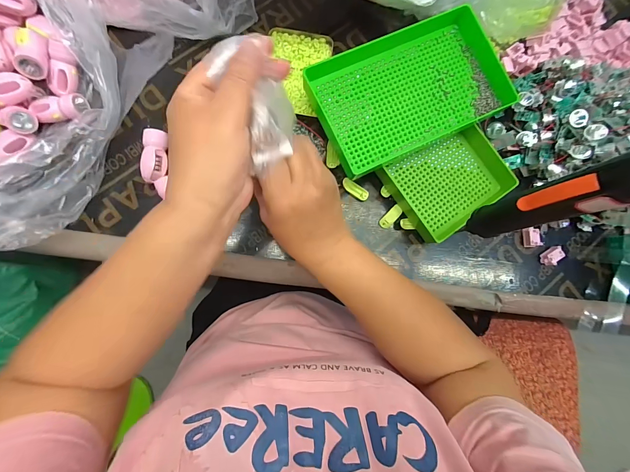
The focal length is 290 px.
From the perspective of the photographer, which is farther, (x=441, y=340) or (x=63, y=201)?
(x=63, y=201)

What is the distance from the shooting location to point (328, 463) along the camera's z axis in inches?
7.88

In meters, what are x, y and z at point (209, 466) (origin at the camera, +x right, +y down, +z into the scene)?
(-0.066, 0.143, 0.183)

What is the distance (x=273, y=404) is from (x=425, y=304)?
179 millimetres

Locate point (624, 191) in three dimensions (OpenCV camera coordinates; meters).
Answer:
(0.198, -0.028, 0.187)

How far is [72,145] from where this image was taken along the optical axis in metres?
0.346

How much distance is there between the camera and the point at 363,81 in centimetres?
39.6

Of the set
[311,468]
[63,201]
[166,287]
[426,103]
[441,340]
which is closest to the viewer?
[311,468]

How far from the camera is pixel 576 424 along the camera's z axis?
67.3 centimetres

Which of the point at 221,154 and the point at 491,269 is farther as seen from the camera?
the point at 491,269

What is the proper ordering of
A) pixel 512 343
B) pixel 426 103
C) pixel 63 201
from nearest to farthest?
pixel 63 201 < pixel 426 103 < pixel 512 343

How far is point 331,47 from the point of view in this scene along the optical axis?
43.6 cm

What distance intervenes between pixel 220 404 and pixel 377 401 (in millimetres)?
120

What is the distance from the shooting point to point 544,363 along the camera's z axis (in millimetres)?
685

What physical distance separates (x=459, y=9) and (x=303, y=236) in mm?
383

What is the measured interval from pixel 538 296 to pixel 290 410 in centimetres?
38.9

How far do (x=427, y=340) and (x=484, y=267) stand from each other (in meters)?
0.188

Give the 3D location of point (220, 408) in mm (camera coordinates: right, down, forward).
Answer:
(-68, 124, 212)

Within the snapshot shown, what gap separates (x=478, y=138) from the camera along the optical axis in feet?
1.378

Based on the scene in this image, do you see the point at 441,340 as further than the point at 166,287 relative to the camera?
Yes

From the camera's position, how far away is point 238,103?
8.21 inches

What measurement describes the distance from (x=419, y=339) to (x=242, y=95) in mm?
279

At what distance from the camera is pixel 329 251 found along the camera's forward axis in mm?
295
